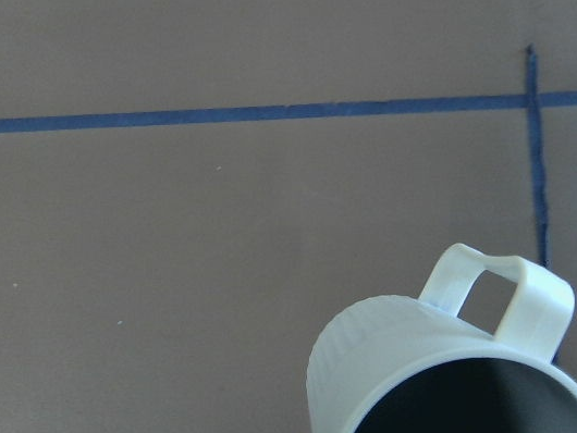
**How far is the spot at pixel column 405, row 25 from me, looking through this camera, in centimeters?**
34 centimeters

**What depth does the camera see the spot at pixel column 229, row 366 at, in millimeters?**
351 millimeters

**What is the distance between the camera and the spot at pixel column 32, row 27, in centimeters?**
35 centimeters

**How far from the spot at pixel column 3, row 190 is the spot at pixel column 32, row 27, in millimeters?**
117 millimeters

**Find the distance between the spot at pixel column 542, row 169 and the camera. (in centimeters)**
34 centimeters

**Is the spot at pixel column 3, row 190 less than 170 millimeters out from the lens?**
no

